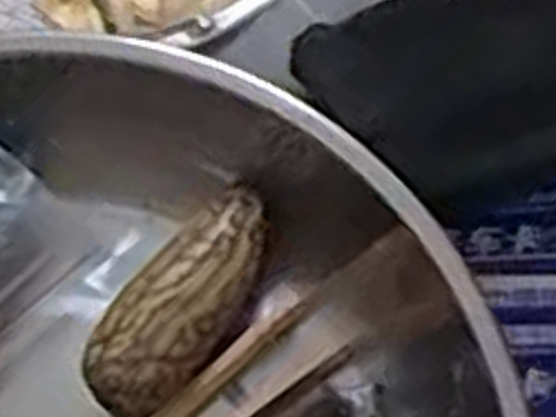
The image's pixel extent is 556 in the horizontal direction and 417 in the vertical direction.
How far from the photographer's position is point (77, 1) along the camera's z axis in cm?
41.9

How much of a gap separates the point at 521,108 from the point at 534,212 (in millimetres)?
36

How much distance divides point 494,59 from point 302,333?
0.096 meters

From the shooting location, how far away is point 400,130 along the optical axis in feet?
1.228

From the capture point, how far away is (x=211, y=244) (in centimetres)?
37.0

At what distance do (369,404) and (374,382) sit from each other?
12mm

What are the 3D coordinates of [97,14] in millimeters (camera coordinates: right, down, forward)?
(-55, -60, 417)

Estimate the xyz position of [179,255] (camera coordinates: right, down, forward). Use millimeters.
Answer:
(-26, 13, 368)

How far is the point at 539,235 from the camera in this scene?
38.9 cm

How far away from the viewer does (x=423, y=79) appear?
1.240 feet

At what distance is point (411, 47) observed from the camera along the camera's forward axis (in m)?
0.381

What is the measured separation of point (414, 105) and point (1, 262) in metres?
0.121

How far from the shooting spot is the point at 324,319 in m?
0.390

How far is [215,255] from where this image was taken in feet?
1.207

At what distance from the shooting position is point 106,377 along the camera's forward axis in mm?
357

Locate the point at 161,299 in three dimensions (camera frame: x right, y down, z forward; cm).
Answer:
(-3.0, 2.4, 36.1)

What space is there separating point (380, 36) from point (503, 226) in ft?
0.218

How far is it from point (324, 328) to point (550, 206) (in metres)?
0.076
